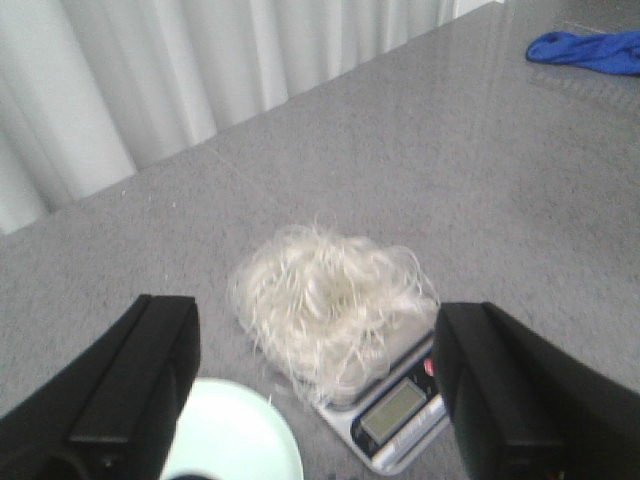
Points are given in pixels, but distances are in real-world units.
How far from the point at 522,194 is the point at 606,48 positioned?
0.385 m

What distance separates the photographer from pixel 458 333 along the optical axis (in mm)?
98

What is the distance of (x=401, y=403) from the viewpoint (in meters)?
0.398

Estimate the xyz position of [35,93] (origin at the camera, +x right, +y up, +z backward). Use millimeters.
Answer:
(-327, 143, -567)

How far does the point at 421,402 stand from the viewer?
39.8 cm

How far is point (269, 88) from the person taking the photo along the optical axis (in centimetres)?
76.2

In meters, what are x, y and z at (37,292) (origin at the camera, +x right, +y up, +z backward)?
(-0.311, -0.082, -0.543)

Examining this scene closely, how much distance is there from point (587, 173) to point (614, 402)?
61.8 centimetres

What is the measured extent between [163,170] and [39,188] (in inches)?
6.02

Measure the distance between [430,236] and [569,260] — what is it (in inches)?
5.64

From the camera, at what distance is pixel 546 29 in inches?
35.68

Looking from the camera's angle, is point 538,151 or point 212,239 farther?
point 538,151

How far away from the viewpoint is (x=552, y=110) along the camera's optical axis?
0.717 meters

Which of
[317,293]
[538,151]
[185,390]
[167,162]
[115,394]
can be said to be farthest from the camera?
[167,162]

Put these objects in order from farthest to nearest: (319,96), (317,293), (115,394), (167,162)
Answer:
1. (319,96)
2. (167,162)
3. (317,293)
4. (115,394)

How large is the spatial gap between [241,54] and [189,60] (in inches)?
3.58

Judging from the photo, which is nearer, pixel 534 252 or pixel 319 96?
pixel 534 252

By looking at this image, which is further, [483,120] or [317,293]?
[483,120]

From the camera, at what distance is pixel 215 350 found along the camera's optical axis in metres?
0.471

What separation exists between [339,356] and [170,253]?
257 millimetres

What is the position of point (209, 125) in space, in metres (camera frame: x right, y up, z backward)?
(-0.165, 0.137, -0.727)

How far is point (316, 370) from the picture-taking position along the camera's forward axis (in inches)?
15.99

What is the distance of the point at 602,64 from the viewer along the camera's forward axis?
2.586 ft
